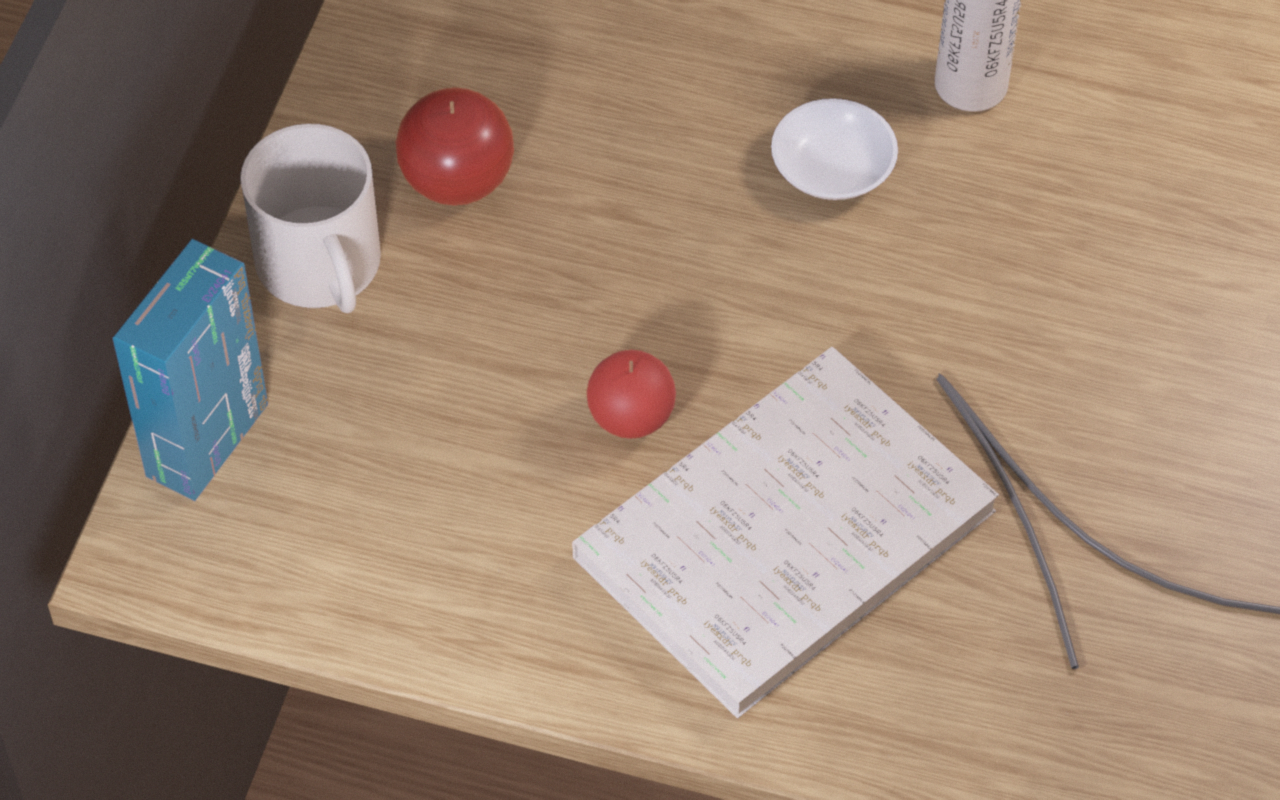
**Question:** Need depth of the surface at column 125, row 425 from the camera. Use m. Answer in JSON.
**Answer:** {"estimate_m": 2.34}

**Question:** camera to the mug seen at column 312, row 192 distance pls
Use m. Answer in JSON.
**Answer:** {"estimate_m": 2.22}

**Question:** Range to the bowl seen at column 834, row 149 in m? Answer in JSON.
**Answer:** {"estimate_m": 2.27}

**Question:** Determine whether the box seen at column 192, row 369 is positioned at a distance of less than 1 m from the camera. Answer in JSON.
**Answer:** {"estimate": false}

